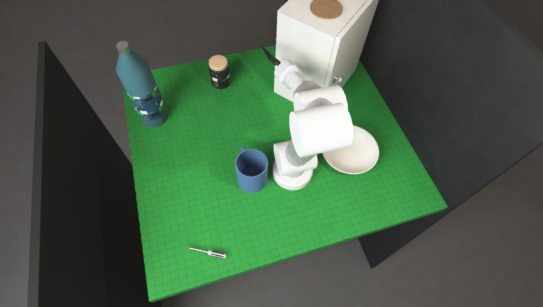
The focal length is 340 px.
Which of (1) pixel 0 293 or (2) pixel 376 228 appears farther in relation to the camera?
(1) pixel 0 293

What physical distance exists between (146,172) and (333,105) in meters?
0.643

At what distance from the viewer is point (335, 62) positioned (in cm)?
96.1

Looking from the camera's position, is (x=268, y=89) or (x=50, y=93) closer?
(x=50, y=93)

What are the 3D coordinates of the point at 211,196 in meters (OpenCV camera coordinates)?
(-0.177, 0.128, 1.002)

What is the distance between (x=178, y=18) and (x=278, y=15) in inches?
77.77

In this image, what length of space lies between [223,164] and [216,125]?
0.153 metres

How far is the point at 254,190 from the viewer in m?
0.999

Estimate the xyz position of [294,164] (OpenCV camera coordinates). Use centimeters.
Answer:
(6.0, 2.8, 89.0)

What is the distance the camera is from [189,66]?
1.261 m

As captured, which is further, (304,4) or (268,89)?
(268,89)

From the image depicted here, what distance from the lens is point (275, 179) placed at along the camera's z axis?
1017mm

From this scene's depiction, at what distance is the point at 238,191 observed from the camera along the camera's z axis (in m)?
1.012

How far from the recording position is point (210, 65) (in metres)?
1.120

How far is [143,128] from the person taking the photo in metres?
1.116

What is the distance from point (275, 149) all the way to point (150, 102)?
1.325 feet

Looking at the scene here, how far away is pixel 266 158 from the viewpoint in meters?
0.950
